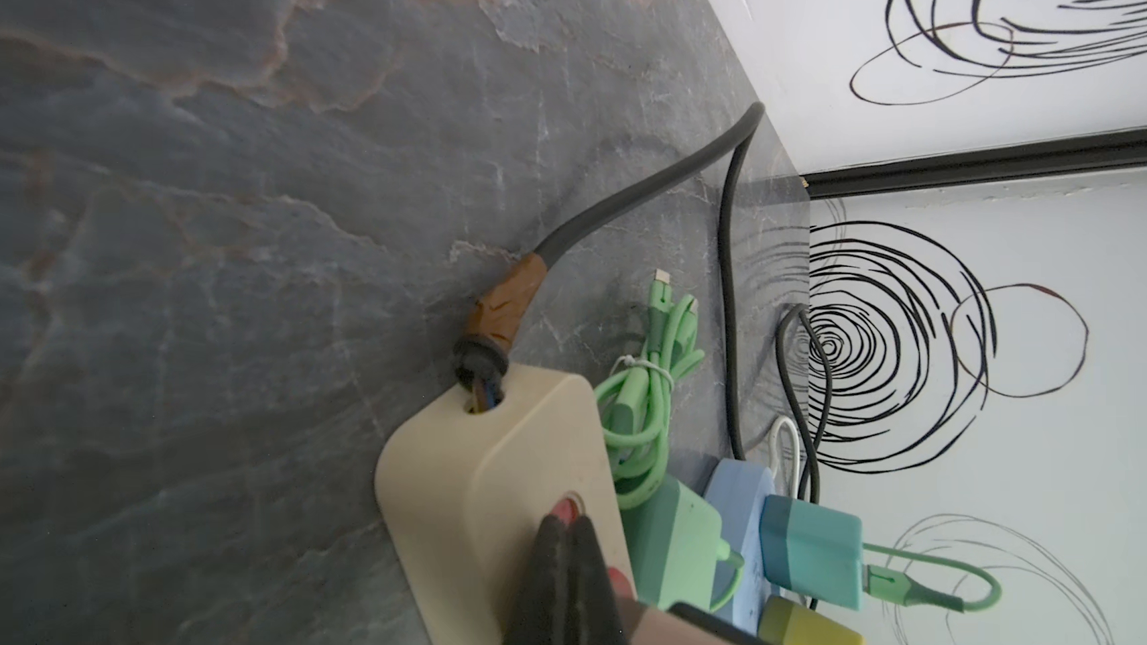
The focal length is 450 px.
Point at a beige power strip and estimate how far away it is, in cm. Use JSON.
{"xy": [474, 477], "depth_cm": 8.3}
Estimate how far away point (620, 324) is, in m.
0.184
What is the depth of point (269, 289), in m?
0.080
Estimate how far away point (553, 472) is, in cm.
9.9
